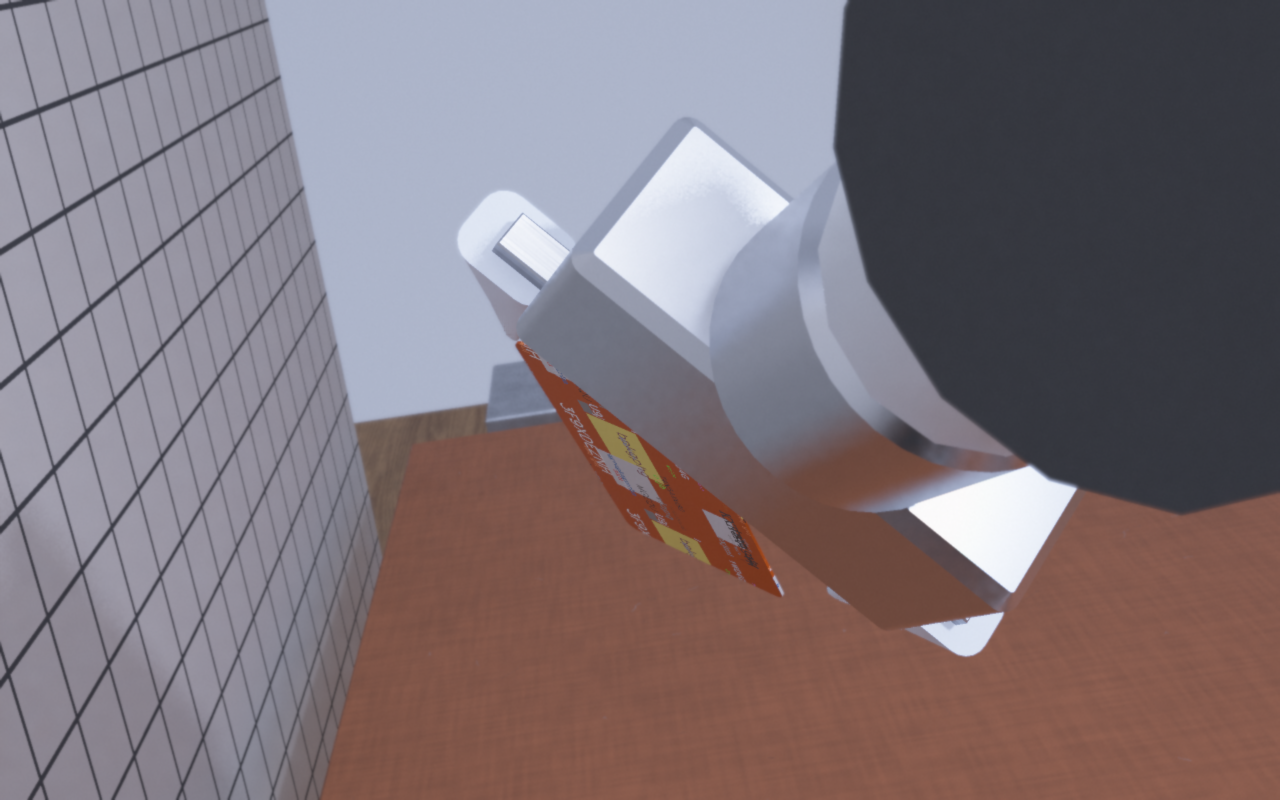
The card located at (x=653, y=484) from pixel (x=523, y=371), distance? Around 98.8 inches.
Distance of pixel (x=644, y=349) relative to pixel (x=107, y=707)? Around 17.5 inches.
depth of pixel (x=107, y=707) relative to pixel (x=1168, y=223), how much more Around 19.4 inches.
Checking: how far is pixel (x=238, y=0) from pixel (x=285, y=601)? Around 17.1 inches.
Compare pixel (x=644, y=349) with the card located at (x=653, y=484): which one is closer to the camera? Pixel (x=644, y=349).
